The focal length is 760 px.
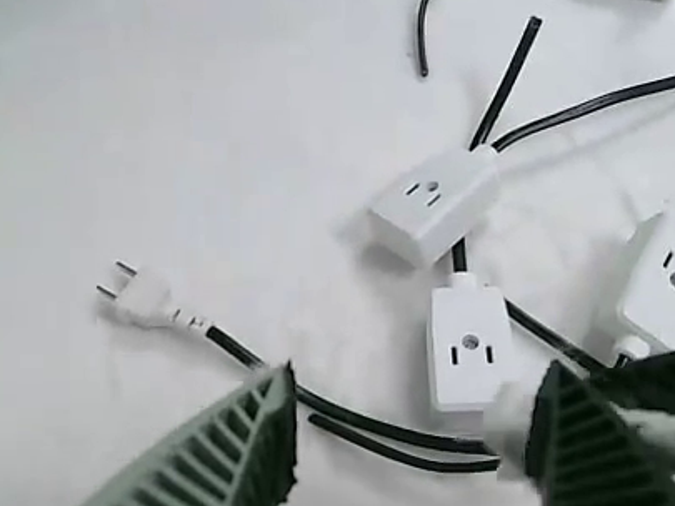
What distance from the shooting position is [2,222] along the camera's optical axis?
282mm

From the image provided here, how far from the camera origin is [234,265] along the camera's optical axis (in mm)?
270

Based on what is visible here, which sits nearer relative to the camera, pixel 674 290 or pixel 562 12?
pixel 674 290

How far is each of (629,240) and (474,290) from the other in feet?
0.201

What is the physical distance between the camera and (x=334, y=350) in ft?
0.844

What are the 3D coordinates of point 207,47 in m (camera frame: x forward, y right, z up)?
(0.308, -0.053, 0.084)

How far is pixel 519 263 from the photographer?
26.5 cm

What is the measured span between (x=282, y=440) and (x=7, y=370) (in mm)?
175

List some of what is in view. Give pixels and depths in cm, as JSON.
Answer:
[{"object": "loose white two-prong plug", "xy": [135, 293], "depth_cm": 26.6}]

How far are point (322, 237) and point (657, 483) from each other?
0.599ft

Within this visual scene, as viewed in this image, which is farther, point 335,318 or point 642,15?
point 642,15

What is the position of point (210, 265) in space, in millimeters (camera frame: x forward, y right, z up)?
(271, -45, -4)

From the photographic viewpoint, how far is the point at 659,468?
4.02 inches

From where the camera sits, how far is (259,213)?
27.8 cm

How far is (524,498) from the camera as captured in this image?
0.778 feet

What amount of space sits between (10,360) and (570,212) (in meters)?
0.203

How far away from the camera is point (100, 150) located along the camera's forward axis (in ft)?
0.957

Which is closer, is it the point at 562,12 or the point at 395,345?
the point at 395,345
